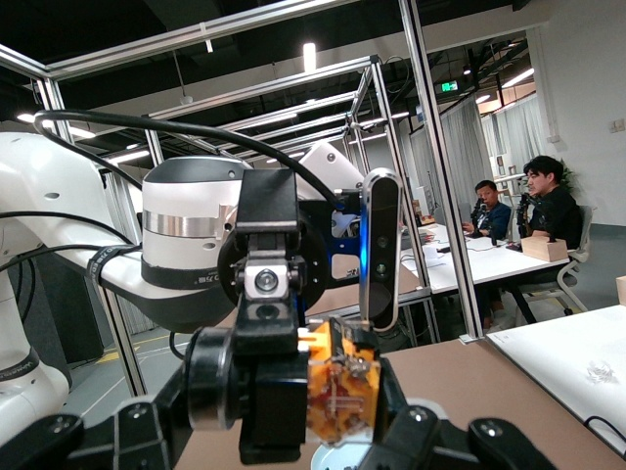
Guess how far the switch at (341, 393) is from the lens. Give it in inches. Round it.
5 inches.
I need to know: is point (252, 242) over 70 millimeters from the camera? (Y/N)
Y.
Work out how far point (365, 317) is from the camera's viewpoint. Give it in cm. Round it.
24 centimeters.
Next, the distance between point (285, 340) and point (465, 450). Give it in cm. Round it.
6 centimeters.
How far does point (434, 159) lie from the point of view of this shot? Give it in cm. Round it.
119 centimeters.
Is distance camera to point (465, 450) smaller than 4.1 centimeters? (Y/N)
N.
